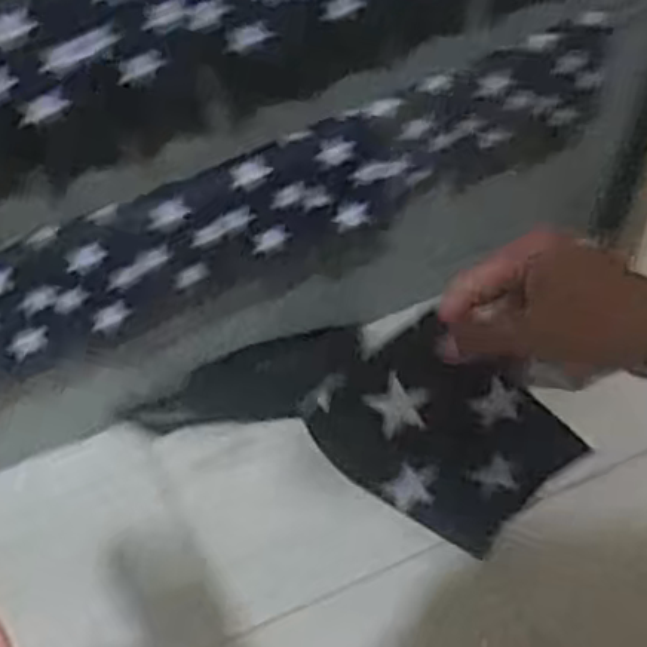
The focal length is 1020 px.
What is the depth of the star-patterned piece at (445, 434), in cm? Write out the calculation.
Opposite edges: (348, 360), (526, 506)
Physical span ≈ 13.1 cm
Span in pixels = √((526 − 348)² + (506 − 360)²) = 230 px
Distance from the camera = focal length × physical span / span in pixels = 1020 × 13.1 / 230 = 58.1 cm
